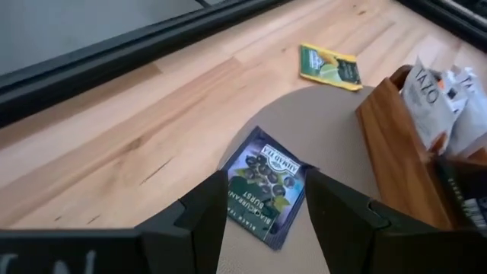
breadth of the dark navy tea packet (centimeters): 6.5
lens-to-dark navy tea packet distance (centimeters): 18.3
